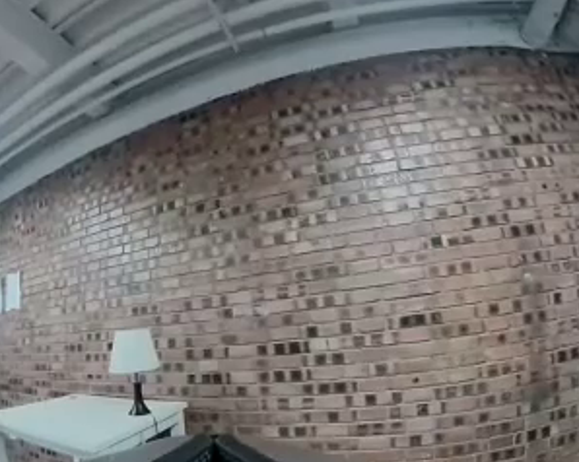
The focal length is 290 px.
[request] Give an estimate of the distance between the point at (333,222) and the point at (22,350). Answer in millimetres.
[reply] Roughly 2215mm.
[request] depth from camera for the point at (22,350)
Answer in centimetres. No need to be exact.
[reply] 140cm.
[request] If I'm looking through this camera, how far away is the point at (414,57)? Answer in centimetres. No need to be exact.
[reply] Roughly 155cm from the viewpoint.
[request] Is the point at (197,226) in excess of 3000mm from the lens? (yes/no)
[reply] No.
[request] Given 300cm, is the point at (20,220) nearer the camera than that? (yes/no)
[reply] Yes.
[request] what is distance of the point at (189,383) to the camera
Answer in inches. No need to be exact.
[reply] Around 47in.
